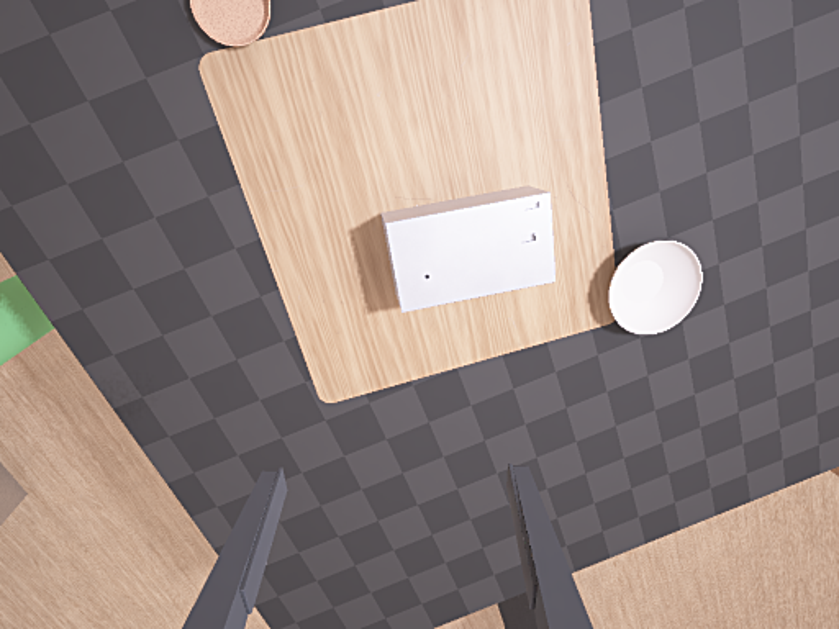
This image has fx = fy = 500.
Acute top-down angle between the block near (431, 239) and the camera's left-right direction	9 deg
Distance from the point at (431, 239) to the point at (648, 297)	27 cm
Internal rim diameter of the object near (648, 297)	10 cm
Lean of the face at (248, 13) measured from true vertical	90 deg
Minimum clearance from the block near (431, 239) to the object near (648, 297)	7 cm
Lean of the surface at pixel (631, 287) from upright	89 deg
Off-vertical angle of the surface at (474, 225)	90 deg
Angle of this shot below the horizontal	68 deg
